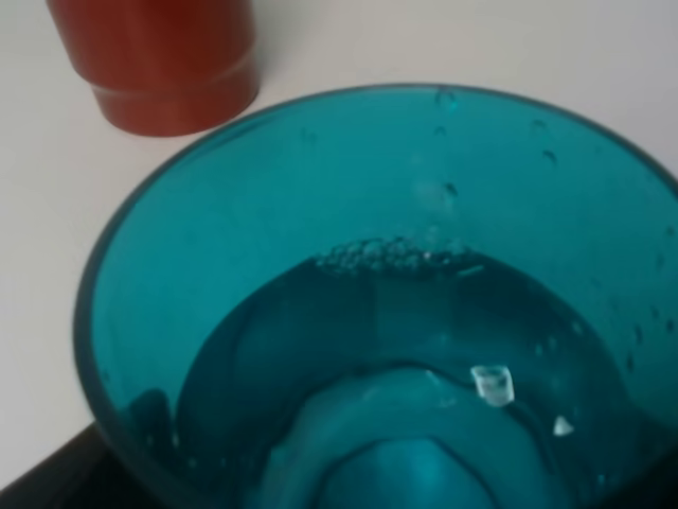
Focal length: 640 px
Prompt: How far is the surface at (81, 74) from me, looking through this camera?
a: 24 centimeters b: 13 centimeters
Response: a

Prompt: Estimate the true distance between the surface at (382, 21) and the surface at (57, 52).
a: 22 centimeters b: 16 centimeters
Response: b

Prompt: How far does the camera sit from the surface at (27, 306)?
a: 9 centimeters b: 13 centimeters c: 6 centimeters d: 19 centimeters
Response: d

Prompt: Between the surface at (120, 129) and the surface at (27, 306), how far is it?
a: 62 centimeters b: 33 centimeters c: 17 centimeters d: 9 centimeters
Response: d

